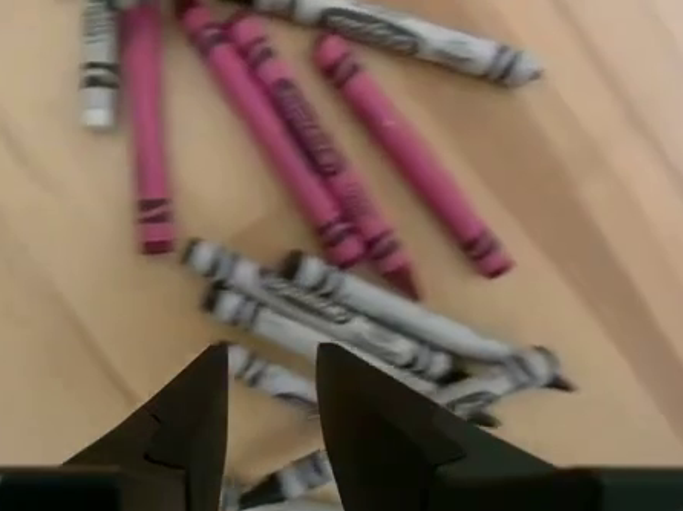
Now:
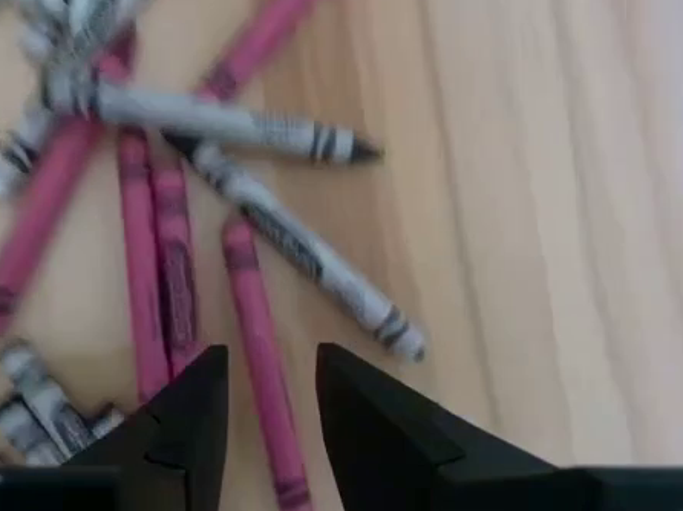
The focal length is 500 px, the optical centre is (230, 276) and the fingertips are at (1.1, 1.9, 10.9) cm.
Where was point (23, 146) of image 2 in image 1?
[103, 65]
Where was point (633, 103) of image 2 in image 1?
out of view
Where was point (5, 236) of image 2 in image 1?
[132, 153]
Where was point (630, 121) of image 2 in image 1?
out of view
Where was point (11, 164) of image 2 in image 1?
[103, 88]
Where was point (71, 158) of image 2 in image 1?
[151, 50]
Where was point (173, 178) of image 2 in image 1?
[250, 24]
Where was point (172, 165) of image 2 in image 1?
[242, 14]
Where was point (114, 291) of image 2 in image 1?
[245, 157]
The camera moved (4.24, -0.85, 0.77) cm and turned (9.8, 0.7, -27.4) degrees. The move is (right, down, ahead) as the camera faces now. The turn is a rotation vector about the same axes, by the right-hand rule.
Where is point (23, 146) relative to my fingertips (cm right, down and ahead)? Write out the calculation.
Match in image 1: (103, 65)
Lens distortion: small
With the camera's turn undone = (103, 65) rotated by (-9.8, -0.7, 27.4) degrees = (190, 123)
Disparity in x = 190 − 23 = 167 px
Pixels from centre = 190 − 230 = -40 px
Depth = (focal length × move right − pixels from centre × move ahead) / disparity = (500 × 4.24 − (-40) × 0.77) / 167 = (2120 − (-30.8)) / 167 = 2150.8 / 167 = 12.9 cm
Right of the camera = (x − centre x) × depth / focal length = (23 − 230) × 12.9 / 500 = -5.3 cm
Down from the camera = (y − centre y) × depth / focal length = (146 − 276) × 12.9 / 500 = -3.4 cm
From the fingertips = (right, down, depth) − fingertips = (-5.3, -3.4, 12.9) − (1.1, 1.9, 10.9) = (-6.4, -5.3, 2.0) cm
If I closed now, would that point be between the fingertips? no
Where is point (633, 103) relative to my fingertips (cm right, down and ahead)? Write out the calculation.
Match in image 1: out of view, so can't triangulate
Depth by eye ≈ 14.5 cm
Right of the camera = (x − centre x) × depth / focal length = (633 − 230) × 14.5 / 500 = 11.7 cm
Down from the camera = (y − centre y) × depth / focal length = (103 − 276) × 14.5 / 500 = -5.0 cm
From the fingertips = (right, down, depth) − fingertips = (11.7, -5.0, 14.5) − (1.1, 1.9, 10.9) = (10.6, -6.9, 3.6) cm
If I closed now, would that point be between the fingertips? no
